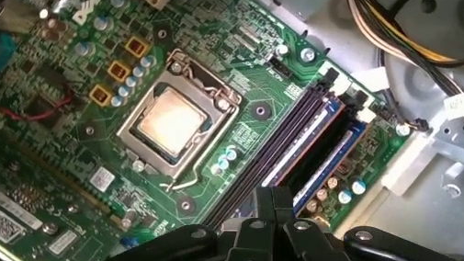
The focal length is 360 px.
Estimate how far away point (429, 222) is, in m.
0.237
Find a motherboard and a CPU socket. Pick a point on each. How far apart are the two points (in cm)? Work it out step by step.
Motherboard: pixel (152, 96), depth: about 21.7 cm
CPU socket: pixel (189, 107), depth: about 21.5 cm
Difference across the image: about 2.3 cm
Depth difference = 21.7 - 21.5 = 0.2 cm
Total distance = sqrt(difference across the image^2 + depth difference^2) = sqrt(2.3^2 + 0.2^2) = 2.3 cm
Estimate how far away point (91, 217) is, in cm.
20.5
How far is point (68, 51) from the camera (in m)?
0.221
